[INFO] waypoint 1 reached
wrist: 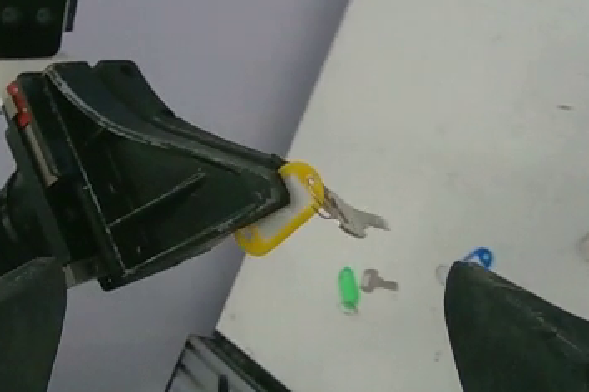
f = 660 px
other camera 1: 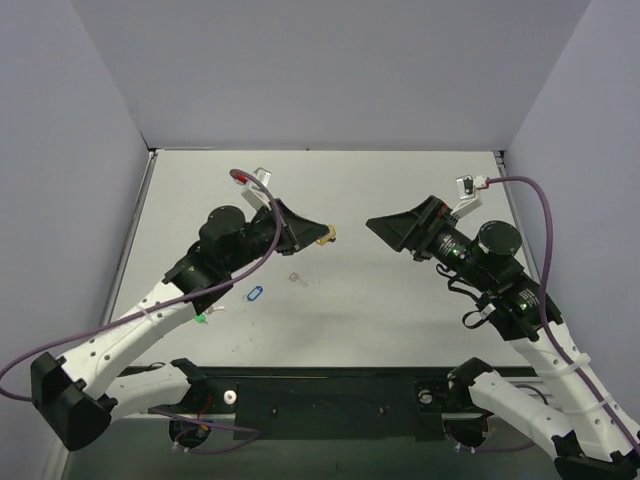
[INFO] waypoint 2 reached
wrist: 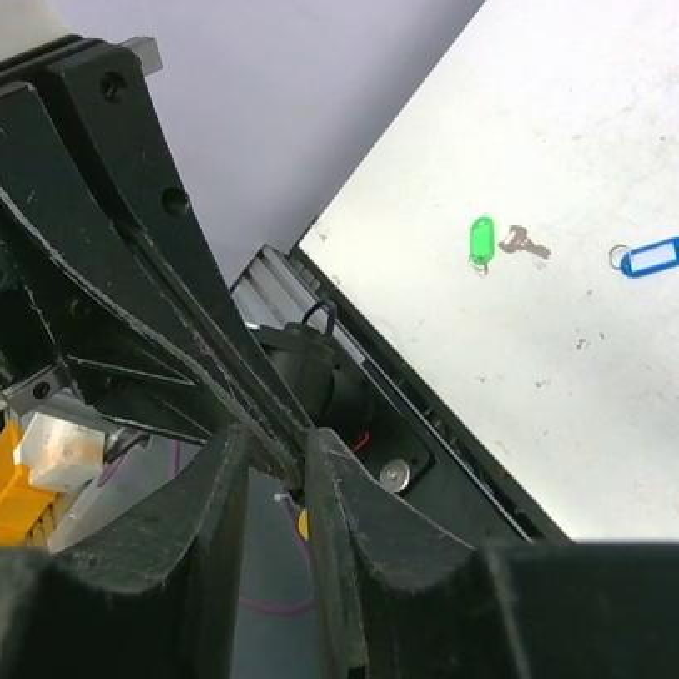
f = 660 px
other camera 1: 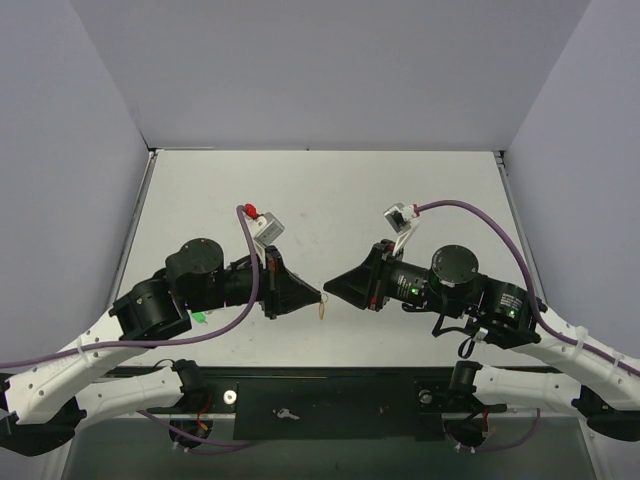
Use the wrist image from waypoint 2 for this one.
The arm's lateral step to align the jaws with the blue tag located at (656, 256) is 27.2 centimetres to the right.
